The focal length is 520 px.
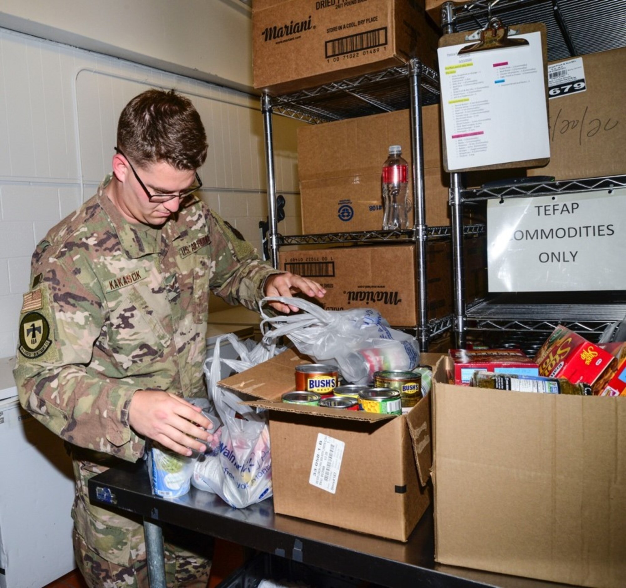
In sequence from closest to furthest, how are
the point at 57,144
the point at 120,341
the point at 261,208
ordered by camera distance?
the point at 120,341, the point at 57,144, the point at 261,208

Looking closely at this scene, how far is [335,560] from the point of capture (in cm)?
92

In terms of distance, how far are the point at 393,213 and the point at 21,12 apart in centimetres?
193

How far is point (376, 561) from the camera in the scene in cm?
88

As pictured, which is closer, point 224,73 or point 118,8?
point 118,8

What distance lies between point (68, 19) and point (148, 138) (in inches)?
69.9

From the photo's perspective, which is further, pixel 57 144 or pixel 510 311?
pixel 57 144

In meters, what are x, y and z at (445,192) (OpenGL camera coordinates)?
(0.45, 0.35, -1.79)

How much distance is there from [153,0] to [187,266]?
7.58 feet

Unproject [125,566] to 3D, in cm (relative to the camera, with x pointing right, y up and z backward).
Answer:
(-53, -78, -149)

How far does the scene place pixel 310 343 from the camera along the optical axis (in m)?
1.30

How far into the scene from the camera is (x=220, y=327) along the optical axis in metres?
3.12

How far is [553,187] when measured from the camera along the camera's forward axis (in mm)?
1444

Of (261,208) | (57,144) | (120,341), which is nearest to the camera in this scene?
(120,341)

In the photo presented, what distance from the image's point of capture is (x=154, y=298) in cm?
151

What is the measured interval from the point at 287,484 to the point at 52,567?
5.85 feet

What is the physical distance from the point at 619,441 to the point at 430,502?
44cm

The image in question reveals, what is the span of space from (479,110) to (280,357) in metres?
0.88

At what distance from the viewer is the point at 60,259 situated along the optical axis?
132 cm

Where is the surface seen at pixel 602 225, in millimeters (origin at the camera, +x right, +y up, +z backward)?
(812, 193, -1466)

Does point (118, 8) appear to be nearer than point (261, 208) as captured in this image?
Yes

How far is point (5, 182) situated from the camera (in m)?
2.46

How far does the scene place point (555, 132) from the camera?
1524mm
